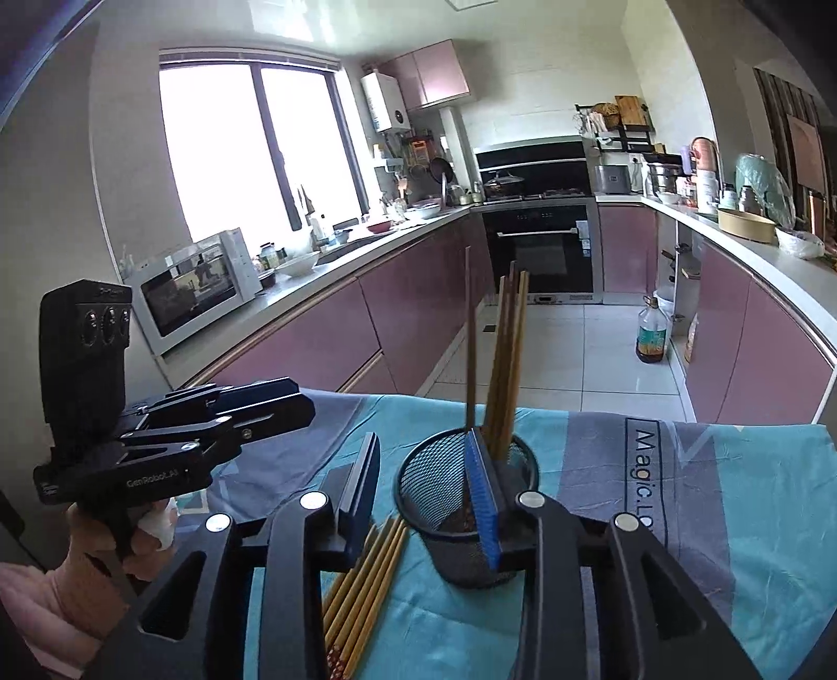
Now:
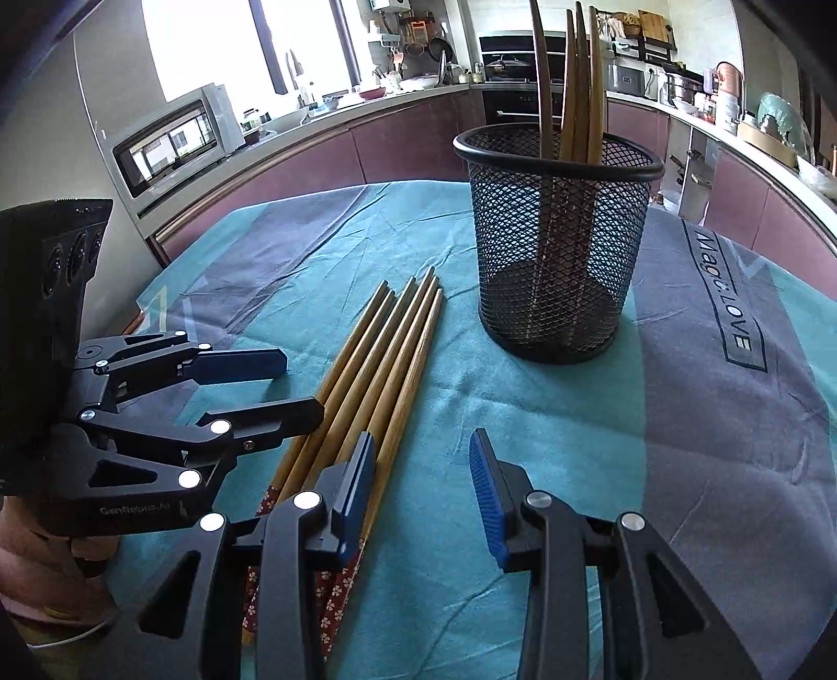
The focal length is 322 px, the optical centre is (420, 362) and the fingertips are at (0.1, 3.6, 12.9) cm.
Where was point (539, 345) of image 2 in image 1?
[462, 580]
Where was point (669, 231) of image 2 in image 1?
[606, 444]
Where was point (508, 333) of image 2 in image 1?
[442, 571]
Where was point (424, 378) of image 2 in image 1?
[389, 594]
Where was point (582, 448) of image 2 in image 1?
[477, 644]
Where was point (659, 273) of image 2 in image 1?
[582, 495]
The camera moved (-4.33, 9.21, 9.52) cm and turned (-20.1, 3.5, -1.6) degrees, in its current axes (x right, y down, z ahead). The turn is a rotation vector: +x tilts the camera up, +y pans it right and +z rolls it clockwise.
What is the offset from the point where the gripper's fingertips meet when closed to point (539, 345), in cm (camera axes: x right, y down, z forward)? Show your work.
In image 1: (462, 580)
Lens distortion: significant, but it mostly cancels in the depth
Without the rotation = (462, 580) rotated by (20.1, -3.5, 1.6) degrees = (434, 442)
Disparity in x = 434 - 539 = -105 px
Pixels from centre = 434 - 420 = 14 px
Depth = (focal length * move right - pixels from centre * move ahead) / disparity = (322 * (-4.33) - 14 * 9.52) / (-105) = (-1394.26 - 133.28) / (-105) = -1527.54 / (-105) = 14.5 cm
Right of the camera: about 5.6 cm
Down from the camera: about -0.8 cm
From the fingertips = (right, down, depth) - fingertips = (5.6, -0.8, 14.5) - (0.1, 3.6, 12.9) = (5.5, -4.4, 1.6) cm
Would the fingertips close on that exact spot? no
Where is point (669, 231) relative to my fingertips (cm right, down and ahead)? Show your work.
In image 1: (606, 444)
Lens distortion: too large to triangulate
Depth: about 19.3 cm
Right of the camera: about 21.0 cm
Down from the camera: about -11.0 cm
From the fingertips = (right, down, depth) - fingertips = (21.0, -11.0, 19.3) - (0.1, 3.6, 12.9) = (20.9, -14.6, 6.4) cm
Would the fingertips close on that exact spot? no
